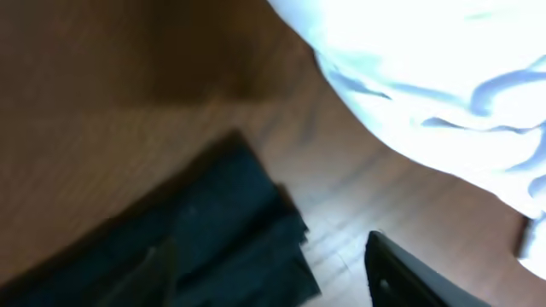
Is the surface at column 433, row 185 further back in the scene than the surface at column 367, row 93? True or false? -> true
